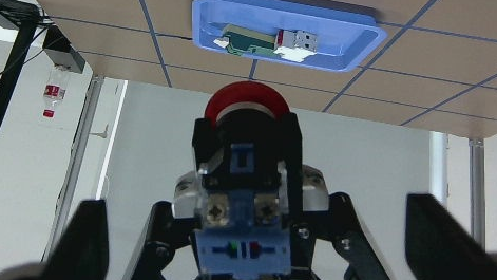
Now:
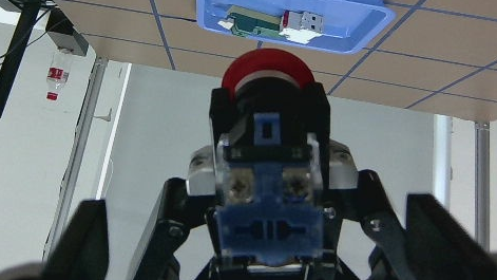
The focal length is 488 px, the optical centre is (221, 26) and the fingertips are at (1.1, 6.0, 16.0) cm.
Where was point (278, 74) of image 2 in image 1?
[255, 106]
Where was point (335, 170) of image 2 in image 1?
[308, 194]
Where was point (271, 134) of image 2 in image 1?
[246, 163]
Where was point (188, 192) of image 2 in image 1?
[173, 215]
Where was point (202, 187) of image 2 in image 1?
[186, 210]
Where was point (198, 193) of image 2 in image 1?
[183, 216]
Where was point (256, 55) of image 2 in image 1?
[237, 87]
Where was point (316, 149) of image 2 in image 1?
[284, 177]
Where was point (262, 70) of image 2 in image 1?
[241, 102]
